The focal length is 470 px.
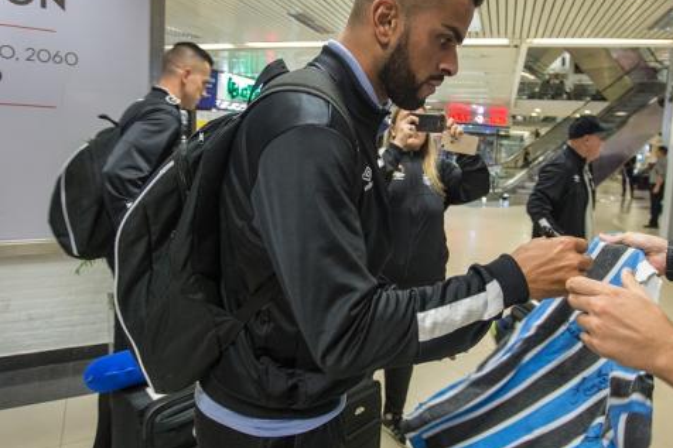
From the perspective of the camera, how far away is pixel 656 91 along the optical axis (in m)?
13.9

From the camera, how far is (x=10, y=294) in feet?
11.3

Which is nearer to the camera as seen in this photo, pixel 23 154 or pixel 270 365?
pixel 270 365

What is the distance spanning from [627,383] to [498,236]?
806 centimetres

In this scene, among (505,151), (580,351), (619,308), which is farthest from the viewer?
(505,151)

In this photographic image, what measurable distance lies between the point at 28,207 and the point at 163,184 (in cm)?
284

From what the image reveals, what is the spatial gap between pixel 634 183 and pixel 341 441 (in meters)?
19.5

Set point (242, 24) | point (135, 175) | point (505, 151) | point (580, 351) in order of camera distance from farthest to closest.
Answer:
point (505, 151) → point (242, 24) → point (135, 175) → point (580, 351)

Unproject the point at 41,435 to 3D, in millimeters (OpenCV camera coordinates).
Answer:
(-1612, 1159, 2800)

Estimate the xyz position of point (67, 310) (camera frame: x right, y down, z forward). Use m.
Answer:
(-1.94, 0.61, 3.61)

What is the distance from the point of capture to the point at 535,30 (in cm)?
794

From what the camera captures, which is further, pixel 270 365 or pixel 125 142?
pixel 125 142

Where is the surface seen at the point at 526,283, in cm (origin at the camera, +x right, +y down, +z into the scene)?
(37, 11, 90)

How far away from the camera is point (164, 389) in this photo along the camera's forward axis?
3.53 feet

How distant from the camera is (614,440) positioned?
99 centimetres

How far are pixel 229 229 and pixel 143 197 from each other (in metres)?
0.24

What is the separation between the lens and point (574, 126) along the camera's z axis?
324 cm

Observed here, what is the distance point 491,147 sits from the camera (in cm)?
2259

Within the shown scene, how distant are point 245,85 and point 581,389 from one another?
940cm

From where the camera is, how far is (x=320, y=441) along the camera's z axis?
110 centimetres

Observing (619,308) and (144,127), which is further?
(144,127)

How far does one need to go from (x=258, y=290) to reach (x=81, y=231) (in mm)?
1539

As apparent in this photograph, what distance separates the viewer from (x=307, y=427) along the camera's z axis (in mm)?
1062
